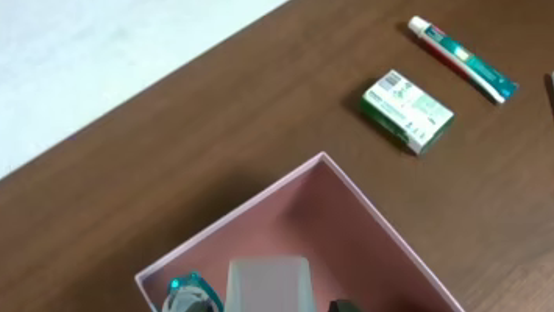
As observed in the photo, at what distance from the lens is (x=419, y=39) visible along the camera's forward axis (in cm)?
62.6

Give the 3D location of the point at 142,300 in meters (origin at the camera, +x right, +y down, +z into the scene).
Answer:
(-0.127, 0.137, 0.482)

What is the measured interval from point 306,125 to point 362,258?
16.3 centimetres

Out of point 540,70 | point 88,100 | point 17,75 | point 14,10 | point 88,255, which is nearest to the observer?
point 14,10

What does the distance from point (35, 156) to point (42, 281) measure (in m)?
0.147

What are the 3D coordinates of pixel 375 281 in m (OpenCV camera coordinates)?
(0.094, 0.120, 0.485)

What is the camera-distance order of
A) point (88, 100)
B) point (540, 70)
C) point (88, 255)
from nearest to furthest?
point (88, 255)
point (88, 100)
point (540, 70)

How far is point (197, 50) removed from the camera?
0.620 m

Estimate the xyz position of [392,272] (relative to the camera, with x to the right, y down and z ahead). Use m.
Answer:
(0.104, 0.105, 0.459)

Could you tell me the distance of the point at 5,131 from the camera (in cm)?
51.4

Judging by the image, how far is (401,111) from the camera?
54.5 centimetres

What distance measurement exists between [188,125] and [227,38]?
0.444ft

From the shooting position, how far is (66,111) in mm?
548

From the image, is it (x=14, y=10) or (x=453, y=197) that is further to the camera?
(x=453, y=197)

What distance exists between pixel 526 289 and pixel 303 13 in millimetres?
410

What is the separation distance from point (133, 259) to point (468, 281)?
0.326 m

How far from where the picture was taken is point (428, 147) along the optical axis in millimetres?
551

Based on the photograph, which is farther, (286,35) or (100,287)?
(286,35)

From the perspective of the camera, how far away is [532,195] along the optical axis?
1.727 feet

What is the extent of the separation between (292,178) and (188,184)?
5.53 inches

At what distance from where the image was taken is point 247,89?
59.8 centimetres

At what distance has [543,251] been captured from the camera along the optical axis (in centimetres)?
49.9
